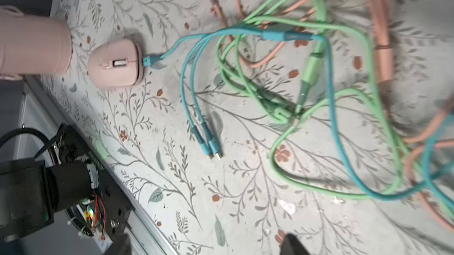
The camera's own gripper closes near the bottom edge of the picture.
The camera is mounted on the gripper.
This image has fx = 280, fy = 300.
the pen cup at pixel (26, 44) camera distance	0.423 m
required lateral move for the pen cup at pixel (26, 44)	Left
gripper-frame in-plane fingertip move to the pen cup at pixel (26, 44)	Left: 0.281 m, down: 0.040 m
